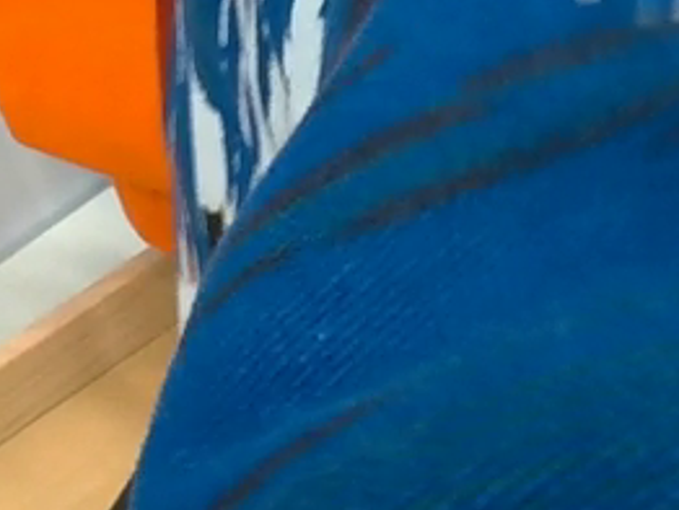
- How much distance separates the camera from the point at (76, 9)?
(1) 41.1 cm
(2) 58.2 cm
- 1
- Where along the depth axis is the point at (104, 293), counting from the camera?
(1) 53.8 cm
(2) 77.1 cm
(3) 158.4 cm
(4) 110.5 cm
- 1
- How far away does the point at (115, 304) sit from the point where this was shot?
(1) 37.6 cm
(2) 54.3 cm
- 2
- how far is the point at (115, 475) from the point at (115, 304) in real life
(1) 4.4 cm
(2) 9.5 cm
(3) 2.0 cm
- 2
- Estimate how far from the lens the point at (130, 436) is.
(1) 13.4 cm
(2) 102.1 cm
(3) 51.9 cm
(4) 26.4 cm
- 3
